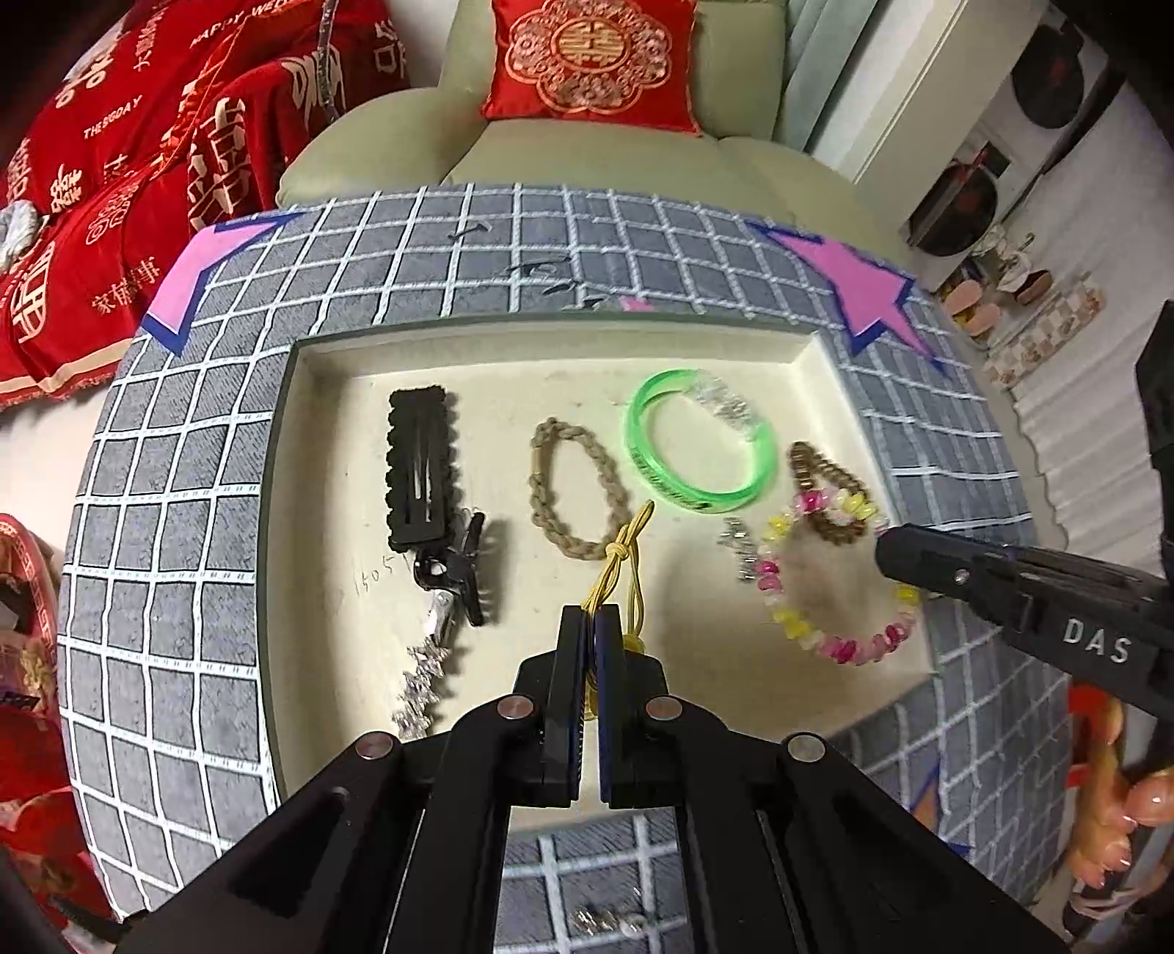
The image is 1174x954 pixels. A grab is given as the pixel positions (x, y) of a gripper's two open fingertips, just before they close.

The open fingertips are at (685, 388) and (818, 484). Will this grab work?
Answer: No

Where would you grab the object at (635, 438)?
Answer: [[630, 388], [770, 498]]

